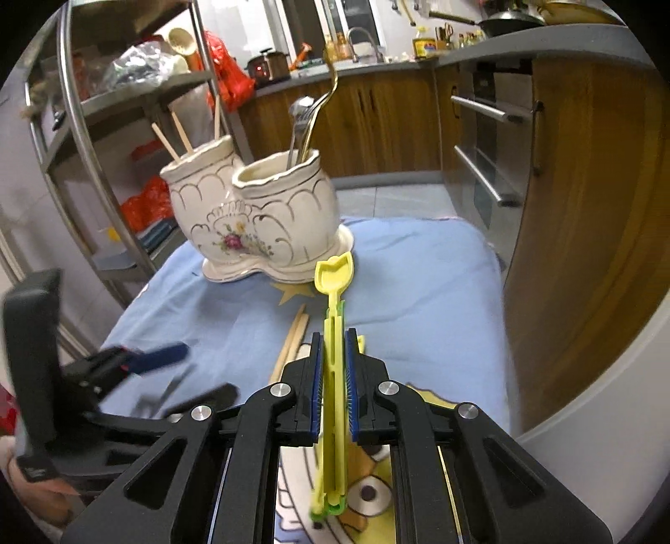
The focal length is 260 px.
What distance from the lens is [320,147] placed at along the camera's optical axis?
1.446 m

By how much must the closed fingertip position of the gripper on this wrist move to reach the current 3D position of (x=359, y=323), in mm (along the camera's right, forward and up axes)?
(18, 81, -2)

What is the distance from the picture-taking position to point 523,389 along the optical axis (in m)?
0.435

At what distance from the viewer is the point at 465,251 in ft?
0.808

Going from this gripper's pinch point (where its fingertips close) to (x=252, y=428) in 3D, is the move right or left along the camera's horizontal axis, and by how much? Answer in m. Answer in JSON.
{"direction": "left", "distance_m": 0.024}

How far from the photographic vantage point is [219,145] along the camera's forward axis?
0.193m

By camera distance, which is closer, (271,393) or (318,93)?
(271,393)

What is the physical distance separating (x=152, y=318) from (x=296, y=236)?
215 millimetres

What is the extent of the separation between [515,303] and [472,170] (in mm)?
423

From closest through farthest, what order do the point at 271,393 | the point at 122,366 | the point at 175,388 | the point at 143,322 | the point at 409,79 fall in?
1. the point at 271,393
2. the point at 122,366
3. the point at 175,388
4. the point at 143,322
5. the point at 409,79

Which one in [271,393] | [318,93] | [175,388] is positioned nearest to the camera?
[271,393]

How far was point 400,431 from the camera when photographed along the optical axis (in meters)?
0.060

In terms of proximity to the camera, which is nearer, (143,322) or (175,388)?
(175,388)

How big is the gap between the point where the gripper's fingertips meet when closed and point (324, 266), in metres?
0.048

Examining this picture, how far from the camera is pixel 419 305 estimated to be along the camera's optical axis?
0.209 metres

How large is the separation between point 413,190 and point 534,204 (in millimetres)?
1136

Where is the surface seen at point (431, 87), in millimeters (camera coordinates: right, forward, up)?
(520, 1056, 1034)

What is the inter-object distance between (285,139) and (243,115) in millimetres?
337

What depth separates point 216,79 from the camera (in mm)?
628

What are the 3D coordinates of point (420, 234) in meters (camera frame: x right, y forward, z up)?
(0.095, 0.277, 0.048)

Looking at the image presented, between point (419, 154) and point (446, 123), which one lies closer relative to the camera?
point (446, 123)

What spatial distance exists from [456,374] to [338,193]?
157.6cm

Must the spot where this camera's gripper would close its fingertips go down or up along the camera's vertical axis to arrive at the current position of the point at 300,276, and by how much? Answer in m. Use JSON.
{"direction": "up", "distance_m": 0.037}

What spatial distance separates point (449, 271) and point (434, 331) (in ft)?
0.235

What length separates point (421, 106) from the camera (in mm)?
1153

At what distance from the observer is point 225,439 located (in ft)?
0.208

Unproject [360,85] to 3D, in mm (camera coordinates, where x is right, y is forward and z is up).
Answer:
(137, 1133, 1057)
